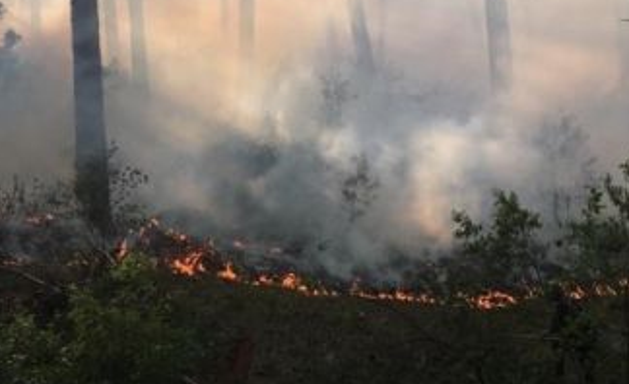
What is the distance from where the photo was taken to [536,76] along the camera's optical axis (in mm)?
31030

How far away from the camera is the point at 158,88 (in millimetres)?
28392

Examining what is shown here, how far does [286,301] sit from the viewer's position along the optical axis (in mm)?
12741

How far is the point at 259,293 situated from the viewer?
511 inches

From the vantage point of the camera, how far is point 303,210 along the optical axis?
1824 cm

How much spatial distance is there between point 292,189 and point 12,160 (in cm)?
636

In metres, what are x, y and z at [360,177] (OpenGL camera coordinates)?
(0.76, 0.25, -18.20)

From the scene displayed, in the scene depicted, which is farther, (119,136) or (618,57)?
(618,57)

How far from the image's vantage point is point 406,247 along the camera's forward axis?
16954 millimetres

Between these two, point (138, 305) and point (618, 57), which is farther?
point (618, 57)

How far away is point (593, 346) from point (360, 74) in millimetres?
23928

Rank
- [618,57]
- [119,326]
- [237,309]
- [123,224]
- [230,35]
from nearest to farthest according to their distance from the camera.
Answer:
[119,326] → [237,309] → [123,224] → [618,57] → [230,35]

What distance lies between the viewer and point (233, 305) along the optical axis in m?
12.5

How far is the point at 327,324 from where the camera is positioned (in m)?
12.1

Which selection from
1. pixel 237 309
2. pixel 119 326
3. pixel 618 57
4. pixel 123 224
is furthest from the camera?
pixel 618 57

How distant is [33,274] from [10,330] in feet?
14.4

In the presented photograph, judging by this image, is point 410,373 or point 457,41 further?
point 457,41

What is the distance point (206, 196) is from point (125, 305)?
10.7 m

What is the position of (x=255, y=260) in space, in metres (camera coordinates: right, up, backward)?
(-0.88, -1.02, -16.11)

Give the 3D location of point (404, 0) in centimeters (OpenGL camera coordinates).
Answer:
(369, 783, -4414)

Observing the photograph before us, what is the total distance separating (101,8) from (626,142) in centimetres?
2843

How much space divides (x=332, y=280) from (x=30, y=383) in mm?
8635

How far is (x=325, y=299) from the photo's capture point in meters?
13.1
